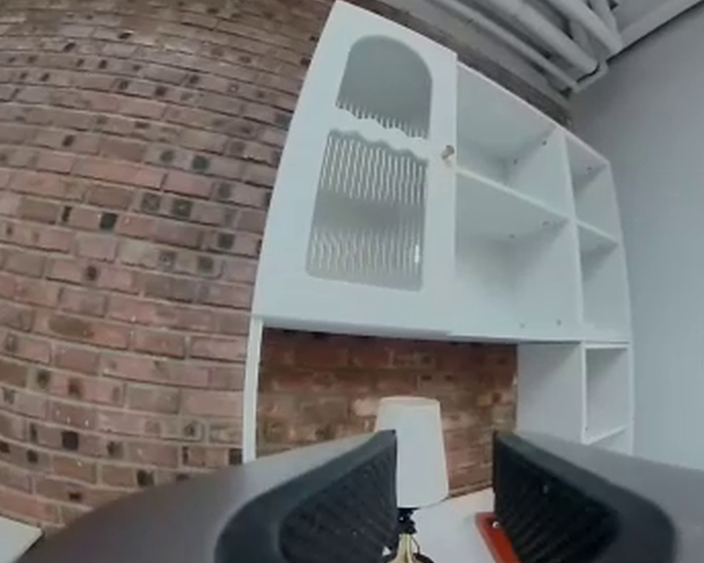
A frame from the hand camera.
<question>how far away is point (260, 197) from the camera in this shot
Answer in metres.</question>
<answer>0.780</answer>
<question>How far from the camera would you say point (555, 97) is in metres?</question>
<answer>1.351</answer>
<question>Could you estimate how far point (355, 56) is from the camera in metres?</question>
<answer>0.532</answer>
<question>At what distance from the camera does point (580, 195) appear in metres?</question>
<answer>0.919</answer>
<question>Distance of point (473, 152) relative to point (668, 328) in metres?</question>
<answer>1.030</answer>
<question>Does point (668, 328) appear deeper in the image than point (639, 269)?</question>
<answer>No.</answer>
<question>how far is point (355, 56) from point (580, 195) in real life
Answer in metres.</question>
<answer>0.940</answer>
